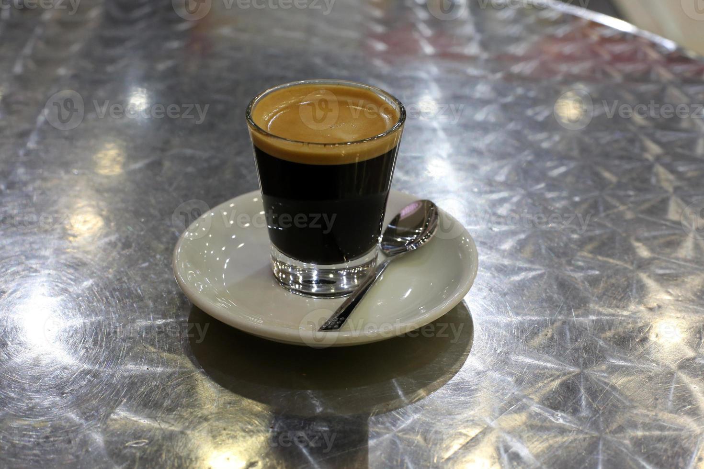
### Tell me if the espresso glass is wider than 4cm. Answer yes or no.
Yes

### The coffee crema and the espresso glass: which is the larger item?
The espresso glass

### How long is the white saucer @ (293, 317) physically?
11.7cm

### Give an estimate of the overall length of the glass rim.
6.2cm

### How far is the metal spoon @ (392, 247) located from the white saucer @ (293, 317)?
6.2cm

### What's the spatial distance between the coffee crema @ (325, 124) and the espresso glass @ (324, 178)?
2.6cm

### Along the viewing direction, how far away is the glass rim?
42.0cm

